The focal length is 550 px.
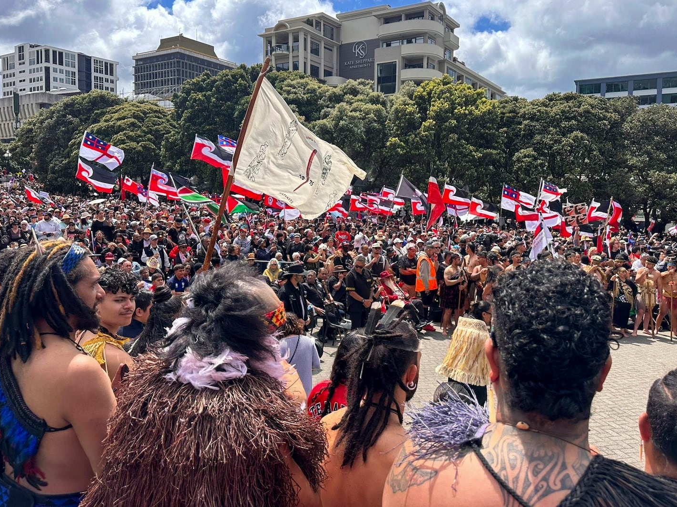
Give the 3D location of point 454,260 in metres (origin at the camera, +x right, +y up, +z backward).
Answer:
(2.41, -0.14, -11.44)

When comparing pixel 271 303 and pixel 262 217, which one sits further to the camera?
pixel 262 217

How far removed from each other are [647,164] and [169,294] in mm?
36002

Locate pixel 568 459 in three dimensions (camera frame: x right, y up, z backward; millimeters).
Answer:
(581, -521, -1391)

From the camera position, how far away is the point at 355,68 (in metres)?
71.6

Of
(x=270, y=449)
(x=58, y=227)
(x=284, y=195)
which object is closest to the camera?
(x=270, y=449)

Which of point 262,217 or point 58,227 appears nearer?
point 58,227

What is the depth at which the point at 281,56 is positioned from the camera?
232ft

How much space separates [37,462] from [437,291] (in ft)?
34.9

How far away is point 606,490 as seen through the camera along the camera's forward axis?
4.38 ft

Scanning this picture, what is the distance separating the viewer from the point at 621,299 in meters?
12.1

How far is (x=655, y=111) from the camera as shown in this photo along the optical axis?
35253 millimetres

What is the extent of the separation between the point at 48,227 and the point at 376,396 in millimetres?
12355

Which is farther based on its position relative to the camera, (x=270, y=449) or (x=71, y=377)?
(x=71, y=377)

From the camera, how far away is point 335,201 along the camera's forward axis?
538 centimetres

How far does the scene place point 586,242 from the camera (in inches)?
664

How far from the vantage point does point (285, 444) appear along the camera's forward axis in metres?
1.83

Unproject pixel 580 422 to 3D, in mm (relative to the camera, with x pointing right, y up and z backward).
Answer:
(631, -441, -1435)

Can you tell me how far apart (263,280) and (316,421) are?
1.95 feet

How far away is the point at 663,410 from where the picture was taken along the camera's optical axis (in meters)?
2.01

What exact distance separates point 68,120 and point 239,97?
22.5m

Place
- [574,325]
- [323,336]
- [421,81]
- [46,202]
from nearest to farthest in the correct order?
[574,325] < [323,336] < [46,202] < [421,81]

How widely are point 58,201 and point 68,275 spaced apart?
37681 mm
